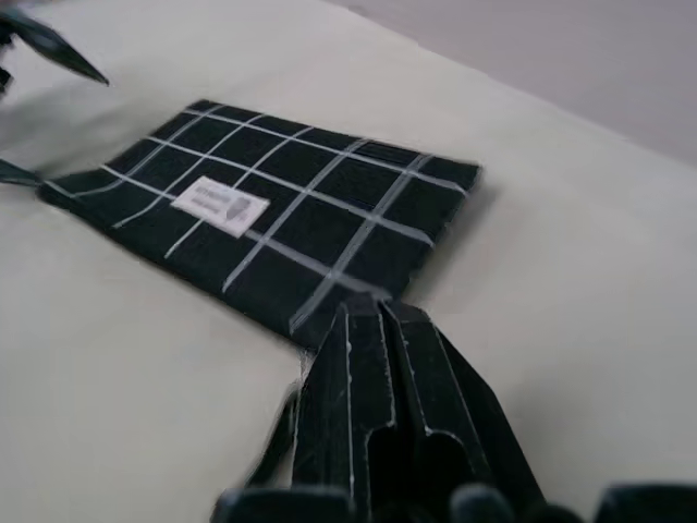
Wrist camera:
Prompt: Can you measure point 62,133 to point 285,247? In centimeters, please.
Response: 23.1 cm

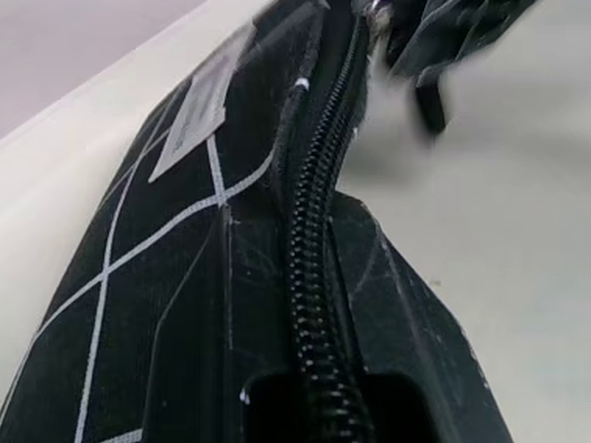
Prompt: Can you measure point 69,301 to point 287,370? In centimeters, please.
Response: 10.9 cm

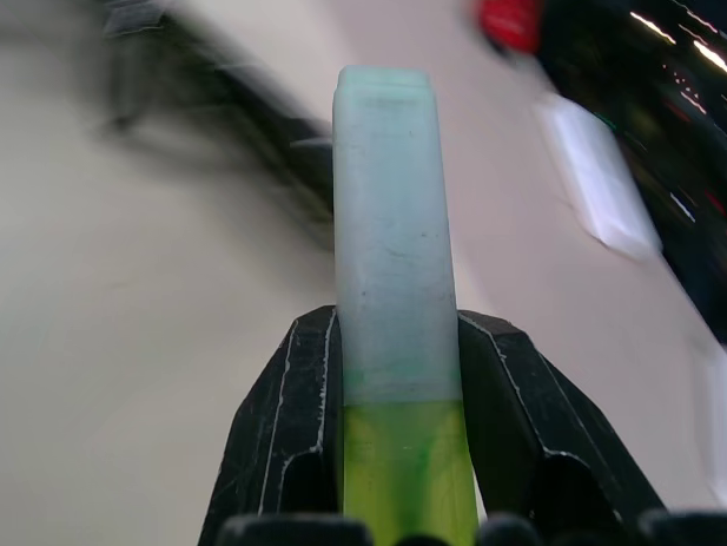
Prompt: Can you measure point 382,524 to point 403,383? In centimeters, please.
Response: 2.4 cm

